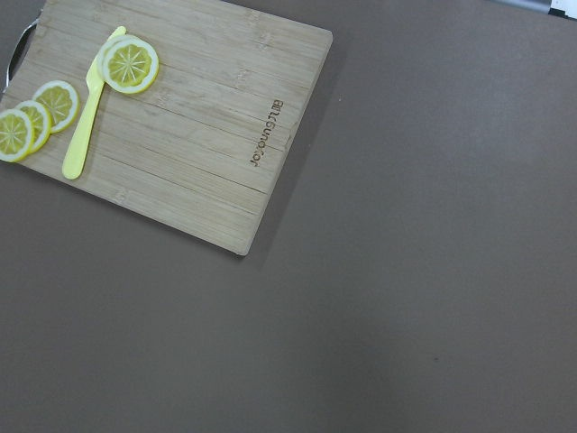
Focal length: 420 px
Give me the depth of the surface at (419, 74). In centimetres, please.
About 41.0 cm
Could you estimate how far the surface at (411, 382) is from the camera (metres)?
About 0.374 m
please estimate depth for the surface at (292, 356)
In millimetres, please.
About 394 mm
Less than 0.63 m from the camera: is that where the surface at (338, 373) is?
Yes
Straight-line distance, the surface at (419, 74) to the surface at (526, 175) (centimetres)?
About 13.9 cm
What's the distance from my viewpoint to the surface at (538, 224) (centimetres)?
About 37.5 cm
